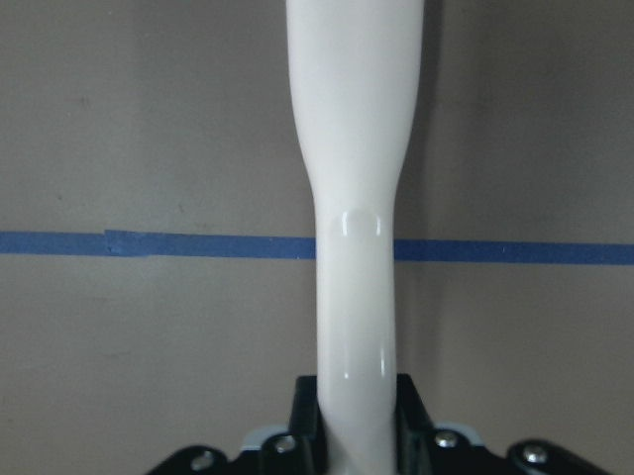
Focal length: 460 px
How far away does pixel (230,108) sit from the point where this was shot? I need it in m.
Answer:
About 0.181 metres from the camera.
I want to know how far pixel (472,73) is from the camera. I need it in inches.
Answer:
I'd say 7.2 inches.
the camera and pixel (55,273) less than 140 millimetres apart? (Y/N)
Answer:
N
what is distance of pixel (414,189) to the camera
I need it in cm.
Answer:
About 19.4 centimetres from the camera.
